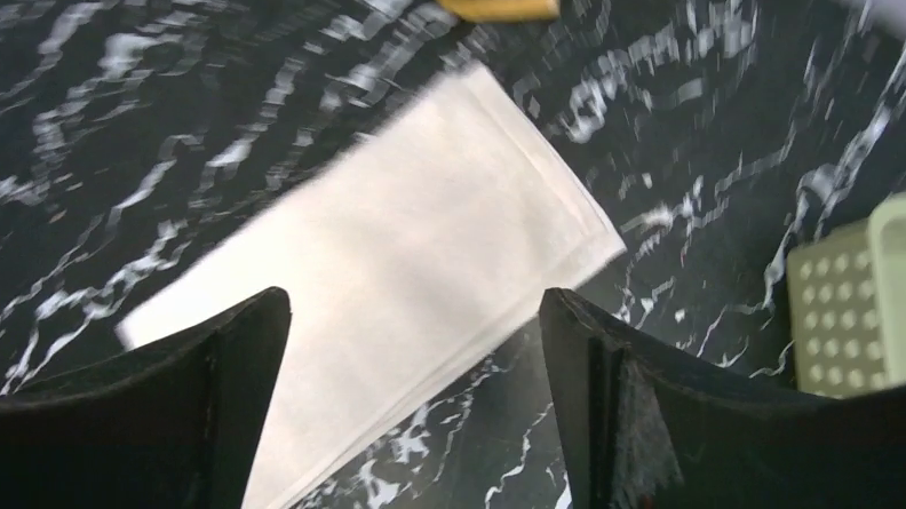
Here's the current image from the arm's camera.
gripper pushed 8 inches where it points... still short of the white towel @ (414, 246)?
1: Yes
2: No

2

